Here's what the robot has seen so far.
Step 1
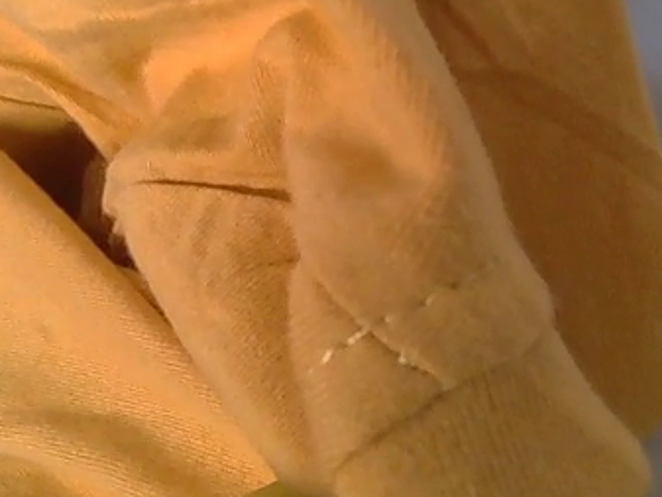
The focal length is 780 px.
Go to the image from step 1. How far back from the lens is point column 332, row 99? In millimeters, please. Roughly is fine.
about 79 millimetres
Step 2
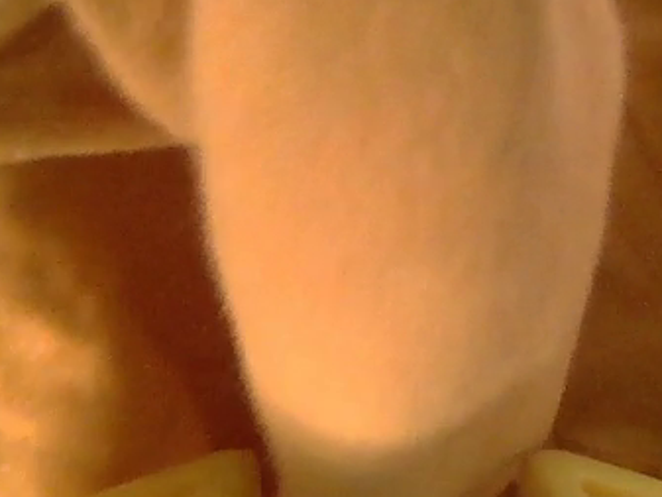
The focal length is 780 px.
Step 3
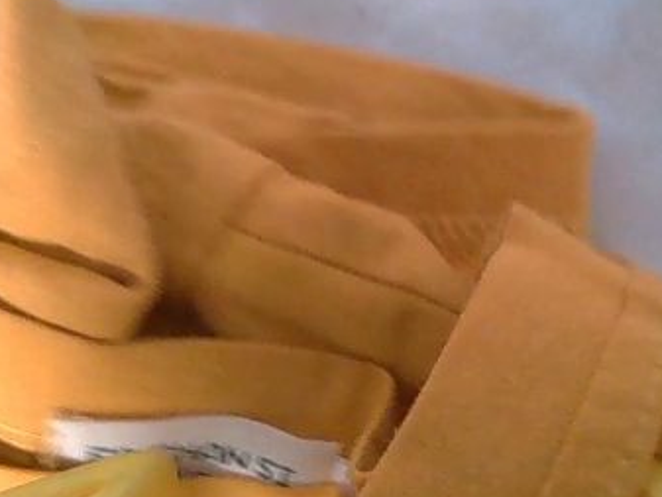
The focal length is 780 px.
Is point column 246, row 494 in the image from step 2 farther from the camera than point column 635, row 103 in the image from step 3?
no
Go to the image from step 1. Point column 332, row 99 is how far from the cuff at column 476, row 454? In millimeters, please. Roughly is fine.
about 37 millimetres
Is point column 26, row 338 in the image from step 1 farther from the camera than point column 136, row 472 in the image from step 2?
yes
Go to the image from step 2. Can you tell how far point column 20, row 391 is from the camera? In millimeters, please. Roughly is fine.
about 92 millimetres
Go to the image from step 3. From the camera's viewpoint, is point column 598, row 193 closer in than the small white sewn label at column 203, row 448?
no
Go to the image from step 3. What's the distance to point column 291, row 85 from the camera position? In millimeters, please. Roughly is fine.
about 130 millimetres
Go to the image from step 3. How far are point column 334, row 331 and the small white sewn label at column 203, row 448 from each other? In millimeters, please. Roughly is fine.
about 22 millimetres
